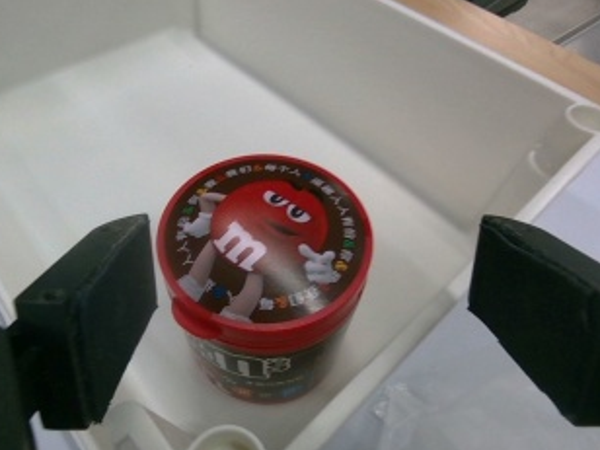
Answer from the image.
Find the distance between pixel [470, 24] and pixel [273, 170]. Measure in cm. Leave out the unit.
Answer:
35.5
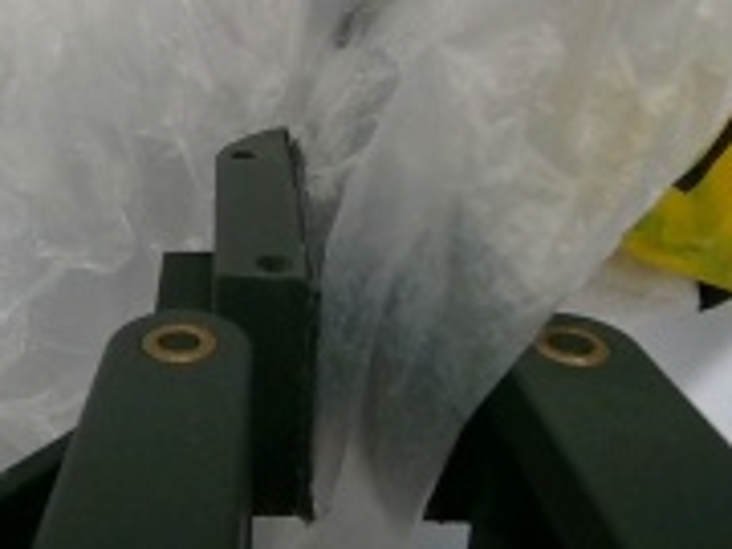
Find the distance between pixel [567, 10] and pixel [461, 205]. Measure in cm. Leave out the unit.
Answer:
1.8
